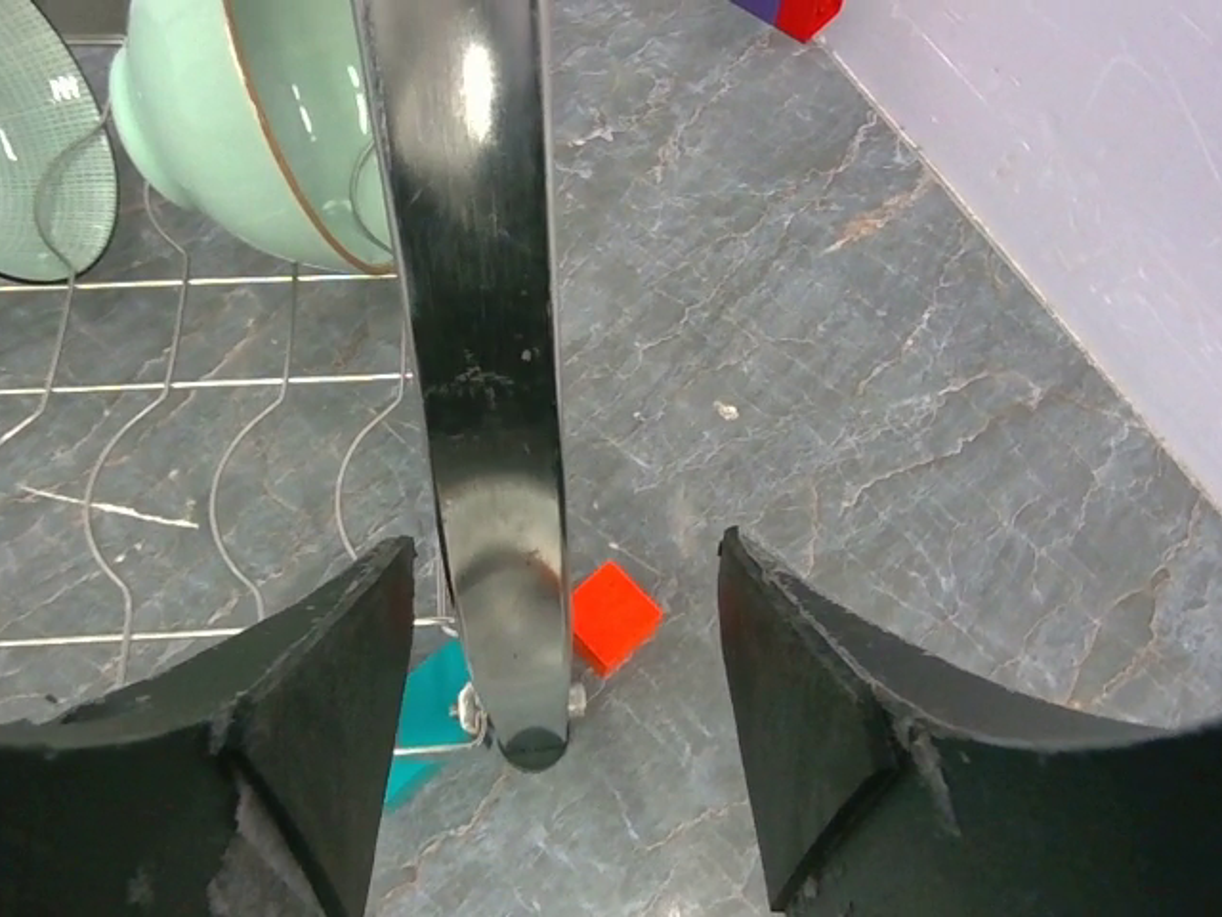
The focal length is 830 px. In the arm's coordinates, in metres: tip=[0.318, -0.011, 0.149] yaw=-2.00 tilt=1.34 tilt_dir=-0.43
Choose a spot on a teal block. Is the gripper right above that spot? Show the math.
Teal block: at (434, 682)
Going straight down, the gripper lands at: (565, 553)
Error right in the image ~ -0.039 m
Error up in the image ~ 0.000 m
Image right, in the arm's axes = (cos(yaw), sin(yaw)) = (cos(-2.00), sin(-2.00)) = (-0.416, -0.909)
Image up, in the arm's axes = (-sin(yaw), cos(yaw)) = (0.909, -0.416)
Move = error right * image right + error up * image up = -0.039 * (-0.416, -0.909) + 0.000 * (0.909, -0.416) = (0.016, 0.035) m
Goal = tip + move = (0.318, -0.011) + (0.016, 0.035) = (0.334, 0.024) m
Length of the move = sqrt(0.016**2 + 0.035**2) = 0.038 m
Lined up (within 0.02 m)? 0.038 >= 0.02, so no
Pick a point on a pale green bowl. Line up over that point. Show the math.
Pale green bowl: at (237, 75)
Going straight down, the gripper lands at: (565, 553)
Error right in the image ~ -0.084 m
Error up in the image ~ 0.128 m
Image right, in the arm's axes = (cos(yaw), sin(yaw)) = (cos(-2.00), sin(-2.00)) = (-0.416, -0.909)
Image up, in the arm's axes = (-sin(yaw), cos(yaw)) = (0.909, -0.416)
Move = error right * image right + error up * image up = -0.084 * (-0.416, -0.909) + 0.128 * (0.909, -0.416) = (0.151, 0.023) m
Goal = tip + move = (0.318, -0.011) + (0.151, 0.023) = (0.469, 0.012) m
Length of the move = sqrt(0.151**2 + 0.023**2) = 0.153 m
Already lined up (within 0.02 m)? 0.153 >= 0.02, so no
